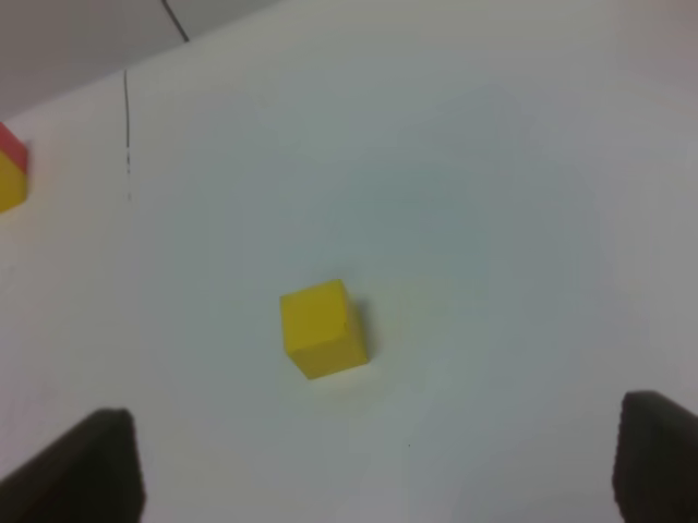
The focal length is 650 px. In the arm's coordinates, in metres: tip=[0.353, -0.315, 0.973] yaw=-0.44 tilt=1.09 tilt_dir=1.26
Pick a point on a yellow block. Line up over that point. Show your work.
Yellow block: pixel (322, 329)
Going straight down, the gripper lands: below the picture
Gap right in the picture ~ -0.068 m
Gap up in the picture ~ 0.163 m
Picture right, in the arm's axes = (cos(yaw), sin(yaw)) = (cos(-0.44), sin(-0.44)) = (0.905, -0.426)
Picture up, in the arm's axes = (-sin(yaw), cos(yaw)) = (0.426, 0.905)
Move = gap right * picture right + gap up * picture up = -0.068 * (0.905, -0.426) + 0.163 * (0.426, 0.905) = (0.008, 0.176) m
New position = tip + move = (0.353, -0.315) + (0.008, 0.176) = (0.361, -0.139) m
Distance to move = sqrt(0.008**2 + 0.176**2) = 0.176 m
Lined up before moving (within 0.02 m)? 0.176 >= 0.02, so no
